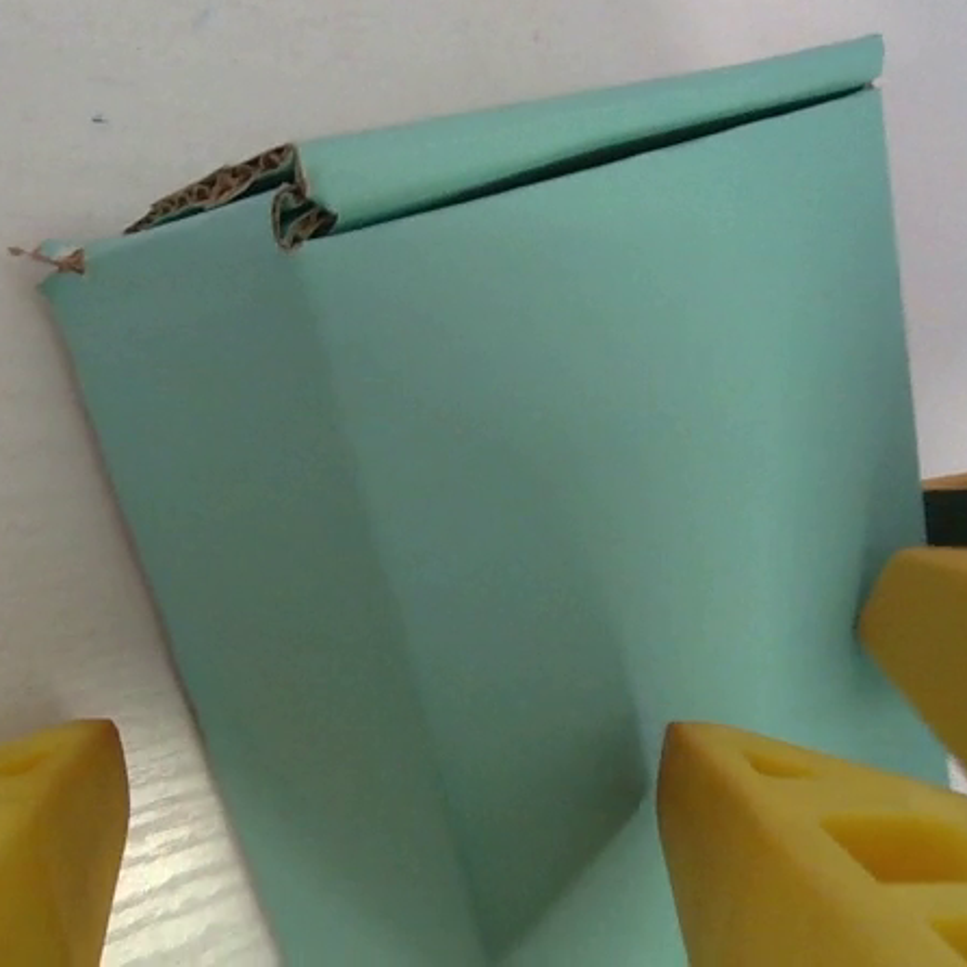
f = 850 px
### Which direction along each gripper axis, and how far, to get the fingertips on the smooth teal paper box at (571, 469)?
0.7 in right, 1.2 in up, 0.4 in forward

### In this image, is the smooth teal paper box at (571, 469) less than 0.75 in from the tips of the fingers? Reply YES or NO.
NO

